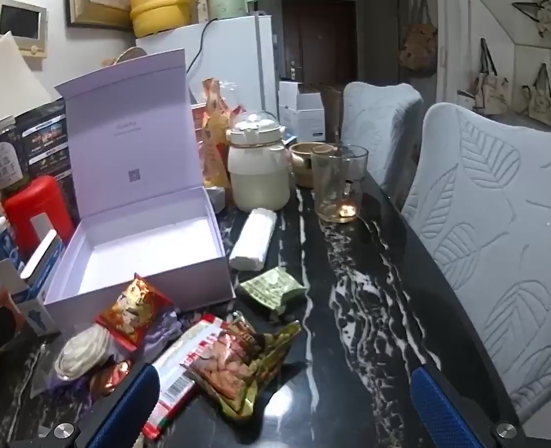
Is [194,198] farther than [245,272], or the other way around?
[194,198]

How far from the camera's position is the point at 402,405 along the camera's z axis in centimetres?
20.2

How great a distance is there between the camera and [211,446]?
18.4 centimetres

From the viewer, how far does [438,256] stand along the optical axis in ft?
1.389

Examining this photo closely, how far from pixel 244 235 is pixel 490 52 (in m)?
2.162

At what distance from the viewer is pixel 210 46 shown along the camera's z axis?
96.8 centimetres

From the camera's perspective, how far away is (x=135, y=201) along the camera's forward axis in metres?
0.465

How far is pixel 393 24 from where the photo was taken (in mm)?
2541

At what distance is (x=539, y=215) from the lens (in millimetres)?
266

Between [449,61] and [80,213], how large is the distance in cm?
202.7

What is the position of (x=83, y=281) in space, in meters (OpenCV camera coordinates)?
(-0.284, 0.074, 0.379)

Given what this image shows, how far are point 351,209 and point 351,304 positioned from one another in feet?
0.601

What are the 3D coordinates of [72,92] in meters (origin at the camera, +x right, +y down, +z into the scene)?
(-0.345, -0.243, 0.406)

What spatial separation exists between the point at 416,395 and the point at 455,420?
0.105 feet

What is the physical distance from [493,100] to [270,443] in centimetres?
221.0

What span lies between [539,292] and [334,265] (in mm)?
257

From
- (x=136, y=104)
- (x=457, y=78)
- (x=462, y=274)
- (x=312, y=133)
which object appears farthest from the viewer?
(x=457, y=78)

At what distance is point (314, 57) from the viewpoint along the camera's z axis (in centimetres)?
348.2

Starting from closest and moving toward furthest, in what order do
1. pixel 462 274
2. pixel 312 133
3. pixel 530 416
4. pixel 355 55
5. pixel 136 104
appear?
pixel 530 416, pixel 462 274, pixel 136 104, pixel 312 133, pixel 355 55

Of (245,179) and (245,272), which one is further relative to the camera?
(245,179)

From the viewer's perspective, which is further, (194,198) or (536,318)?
(194,198)

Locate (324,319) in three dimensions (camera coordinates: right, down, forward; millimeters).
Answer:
(50, 97, 299)

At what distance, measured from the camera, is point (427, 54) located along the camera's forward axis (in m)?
1.721
